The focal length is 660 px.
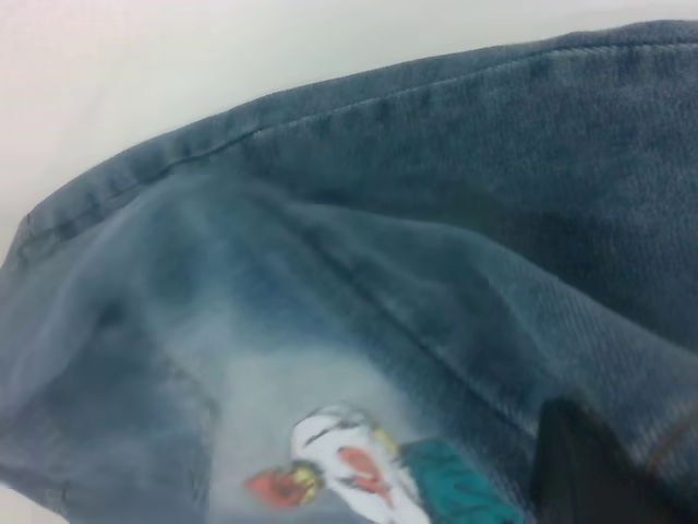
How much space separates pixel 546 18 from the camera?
0.23m

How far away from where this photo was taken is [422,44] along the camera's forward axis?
262 millimetres
